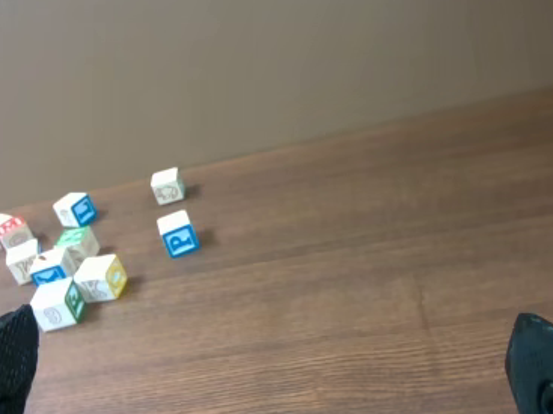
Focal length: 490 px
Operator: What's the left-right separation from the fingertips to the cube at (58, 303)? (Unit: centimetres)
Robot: Left by 17.7 centimetres
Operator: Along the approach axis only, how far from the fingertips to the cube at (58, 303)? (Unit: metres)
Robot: Roughly 0.239 metres
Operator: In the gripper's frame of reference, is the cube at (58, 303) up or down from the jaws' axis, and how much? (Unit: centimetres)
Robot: Down by 20.3 centimetres
